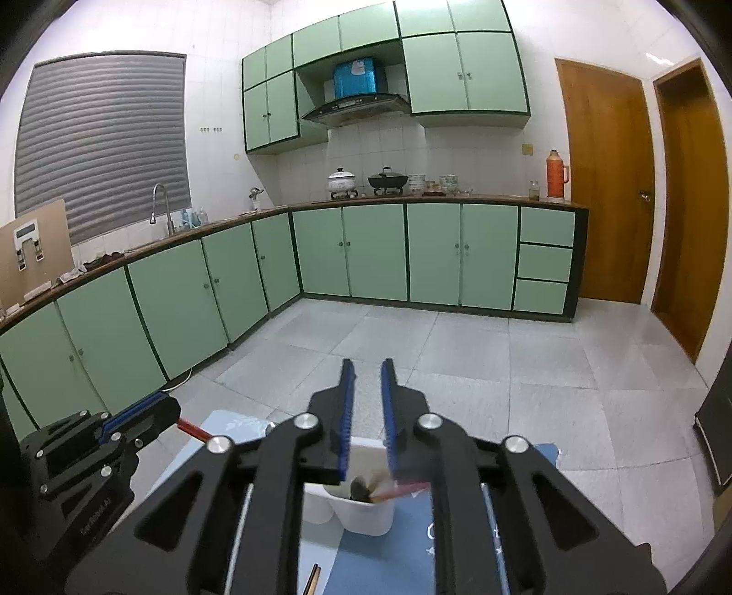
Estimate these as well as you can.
- From this vantage point, how far off is the point at 257,182?
Options: 0.23 m | 2.37 m | 1.09 m | 0.50 m
- 2.37 m
- Is the point at 336,227 nearer to the point the photo was taken from than the point at 594,354?
Options: Yes | No
- No
- What's the distance between the point at 297,342 and the point at 336,227?
Options: 0.87 m | 0.53 m
- 0.87 m
- Please report the distance between the lens and the point at 297,342.
Options: 0.60 m | 0.36 m | 1.71 m | 1.02 m
- 1.71 m
- how far away is the point at 324,294 from the camera in this shot
Options: 18.35 m | 9.18 m | 4.59 m | 2.30 m
- 2.30 m
- How much distance lies between the point at 355,339 and the point at 187,218, point to point?
Options: 1.55 m | 3.03 m | 0.79 m | 0.40 m
- 1.55 m
